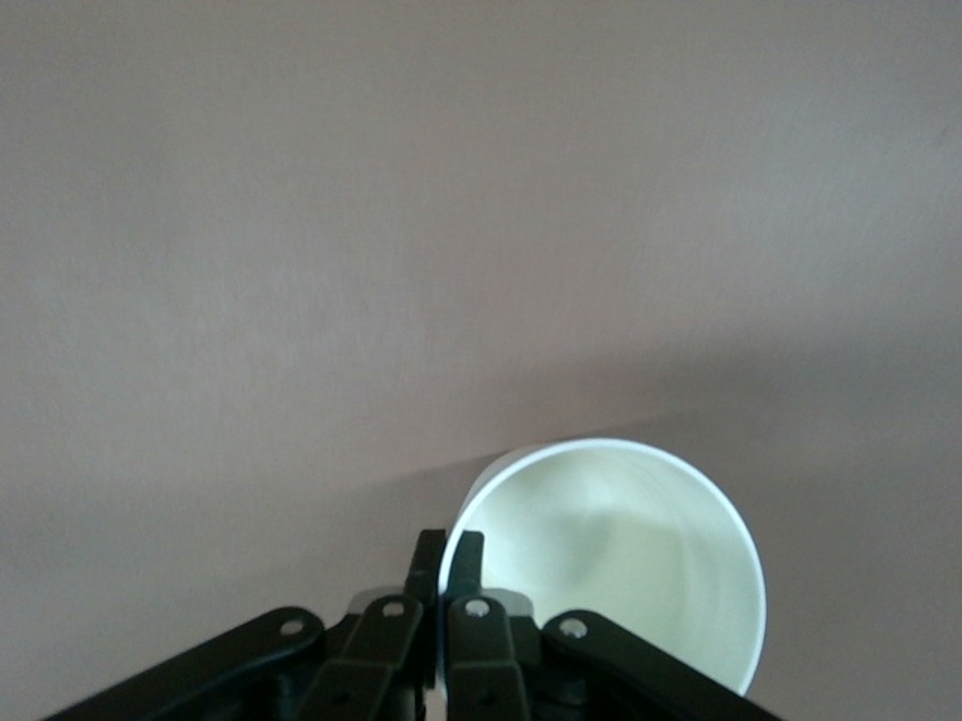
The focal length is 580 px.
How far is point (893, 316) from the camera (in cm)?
21.4
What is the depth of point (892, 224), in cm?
21.3
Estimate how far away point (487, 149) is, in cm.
21.5
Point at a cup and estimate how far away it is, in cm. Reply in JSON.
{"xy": [609, 526], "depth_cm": 20.5}
